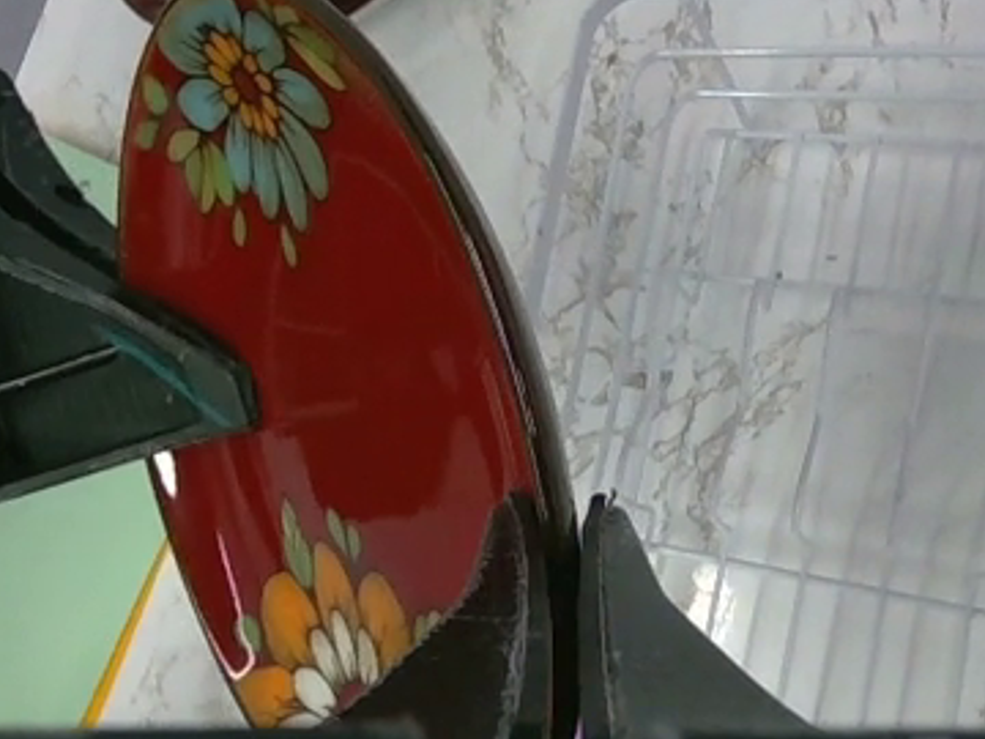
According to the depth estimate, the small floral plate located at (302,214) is 18.9 centimetres from the camera.
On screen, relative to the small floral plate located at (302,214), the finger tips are lower.
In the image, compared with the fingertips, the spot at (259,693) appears lower.
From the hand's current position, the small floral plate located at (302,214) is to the left.
